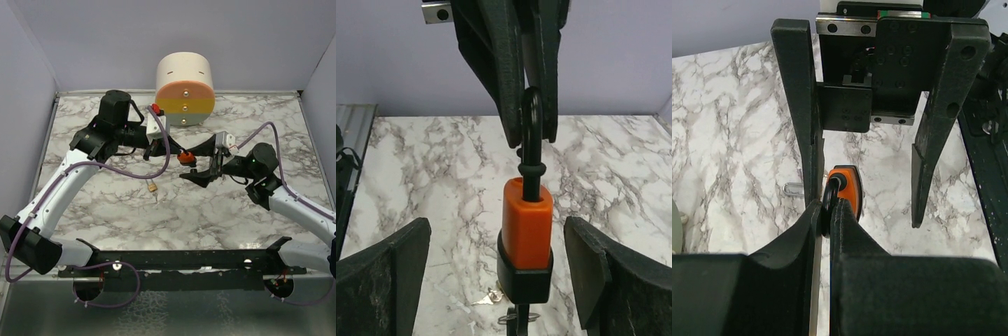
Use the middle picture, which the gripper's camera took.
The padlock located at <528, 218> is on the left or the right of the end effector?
right
